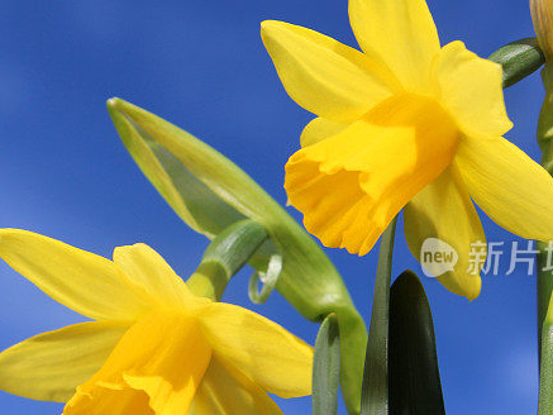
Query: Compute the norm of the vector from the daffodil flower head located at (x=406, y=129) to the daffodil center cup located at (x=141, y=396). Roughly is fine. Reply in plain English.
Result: Straight-line distance, the daffodil flower head located at (x=406, y=129) to the daffodil center cup located at (x=141, y=396): 5 cm.
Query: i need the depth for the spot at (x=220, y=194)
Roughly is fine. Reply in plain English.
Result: The spot at (x=220, y=194) is at a depth of 21 cm.
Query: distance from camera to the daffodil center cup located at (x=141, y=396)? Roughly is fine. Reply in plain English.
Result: The scene depth at the daffodil center cup located at (x=141, y=396) is 19 cm.
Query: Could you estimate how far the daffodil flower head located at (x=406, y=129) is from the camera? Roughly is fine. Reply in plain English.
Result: The daffodil flower head located at (x=406, y=129) is at a depth of 18 cm.
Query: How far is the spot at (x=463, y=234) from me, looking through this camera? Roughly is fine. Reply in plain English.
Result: The photo places the spot at (x=463, y=234) at a depth of 19 cm.
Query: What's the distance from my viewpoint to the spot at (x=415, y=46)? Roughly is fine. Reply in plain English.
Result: The distance from the camera to the spot at (x=415, y=46) comes out to 18 cm.
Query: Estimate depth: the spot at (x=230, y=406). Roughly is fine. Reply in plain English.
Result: Looking through the camera, the spot at (x=230, y=406) is about 20 cm away.
